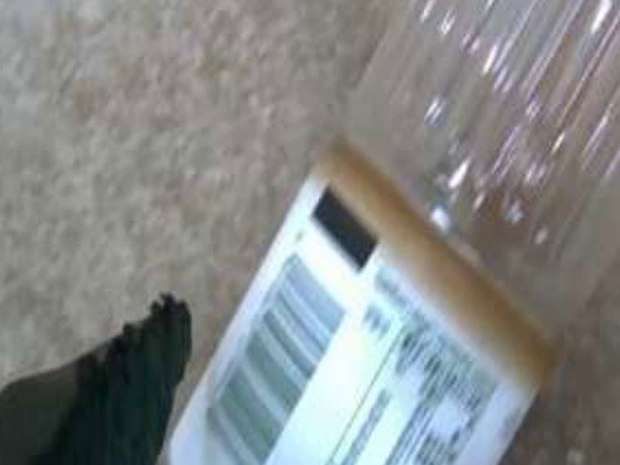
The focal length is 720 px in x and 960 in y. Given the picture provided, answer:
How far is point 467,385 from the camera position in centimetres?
10.0

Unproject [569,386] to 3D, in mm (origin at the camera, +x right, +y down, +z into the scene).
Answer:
(51, 22, 133)

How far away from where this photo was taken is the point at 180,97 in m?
0.18

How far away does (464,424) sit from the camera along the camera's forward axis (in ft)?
0.33

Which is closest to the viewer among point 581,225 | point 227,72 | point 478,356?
point 478,356

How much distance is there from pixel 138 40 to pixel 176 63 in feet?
0.04

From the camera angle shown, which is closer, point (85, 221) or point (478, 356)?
point (478, 356)

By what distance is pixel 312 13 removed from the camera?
0.17 m

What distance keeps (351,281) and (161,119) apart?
3.75 inches

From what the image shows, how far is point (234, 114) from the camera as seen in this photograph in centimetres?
17.8

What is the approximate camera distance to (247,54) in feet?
0.59

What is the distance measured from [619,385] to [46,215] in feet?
0.47

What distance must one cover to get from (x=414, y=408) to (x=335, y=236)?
0.02m

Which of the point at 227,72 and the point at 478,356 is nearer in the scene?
the point at 478,356

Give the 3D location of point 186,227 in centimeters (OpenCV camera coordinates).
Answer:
(-2.8, -0.1, 17.8)

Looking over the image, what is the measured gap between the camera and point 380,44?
6.45 inches

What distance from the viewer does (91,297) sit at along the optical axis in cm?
18.6

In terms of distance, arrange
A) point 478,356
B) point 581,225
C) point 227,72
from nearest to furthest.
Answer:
1. point 478,356
2. point 581,225
3. point 227,72

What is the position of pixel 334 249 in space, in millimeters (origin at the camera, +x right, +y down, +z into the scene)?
(4, 2, 108)

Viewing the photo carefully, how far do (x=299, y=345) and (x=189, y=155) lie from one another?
0.08 m

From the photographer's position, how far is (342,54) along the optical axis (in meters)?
0.17

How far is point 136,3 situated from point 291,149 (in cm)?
5.6
